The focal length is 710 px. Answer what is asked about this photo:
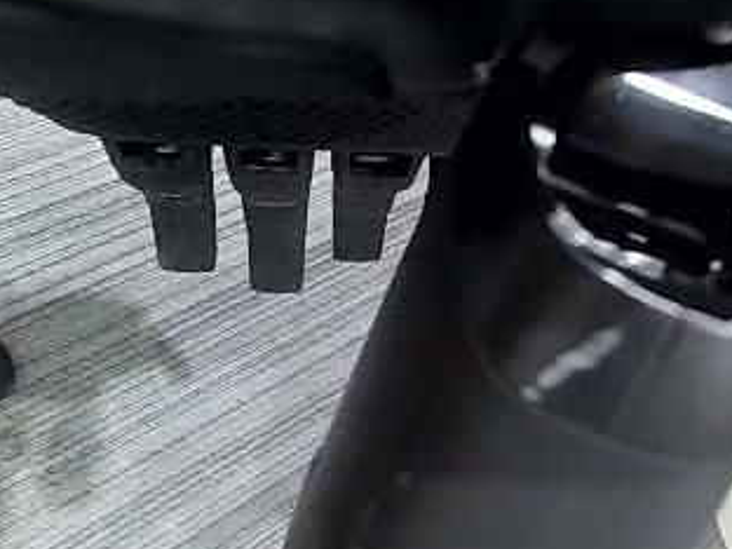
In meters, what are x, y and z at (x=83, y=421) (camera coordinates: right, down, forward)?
(-0.243, 0.126, 0.611)

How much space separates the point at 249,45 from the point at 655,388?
0.142 feet

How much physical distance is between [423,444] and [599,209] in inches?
1.03

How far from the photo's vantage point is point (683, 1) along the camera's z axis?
0.051 metres

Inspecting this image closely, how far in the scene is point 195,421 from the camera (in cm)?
65.2

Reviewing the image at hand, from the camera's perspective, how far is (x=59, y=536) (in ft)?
1.980

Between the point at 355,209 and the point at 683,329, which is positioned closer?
the point at 683,329

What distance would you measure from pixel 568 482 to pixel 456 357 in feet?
0.046

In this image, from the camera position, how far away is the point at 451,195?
0.065 metres

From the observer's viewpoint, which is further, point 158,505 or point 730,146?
point 158,505

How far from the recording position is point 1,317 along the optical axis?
0.586 meters

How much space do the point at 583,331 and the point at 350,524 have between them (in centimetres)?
3.3

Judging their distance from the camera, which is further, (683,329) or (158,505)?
(158,505)

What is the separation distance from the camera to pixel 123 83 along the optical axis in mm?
70

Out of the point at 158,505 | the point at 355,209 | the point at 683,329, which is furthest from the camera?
the point at 158,505

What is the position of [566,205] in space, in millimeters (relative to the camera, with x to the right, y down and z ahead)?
(16, -6, 56)

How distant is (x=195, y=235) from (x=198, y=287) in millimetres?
484

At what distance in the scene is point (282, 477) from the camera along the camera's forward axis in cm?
68.6

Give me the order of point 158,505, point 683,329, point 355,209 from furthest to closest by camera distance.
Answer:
1. point 158,505
2. point 355,209
3. point 683,329

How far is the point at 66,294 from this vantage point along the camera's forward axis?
605mm

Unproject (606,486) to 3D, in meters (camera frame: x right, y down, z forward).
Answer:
(0.020, 0.018, 0.060)

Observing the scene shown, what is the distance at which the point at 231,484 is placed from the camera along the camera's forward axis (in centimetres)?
66.6

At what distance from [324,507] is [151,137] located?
0.050 m
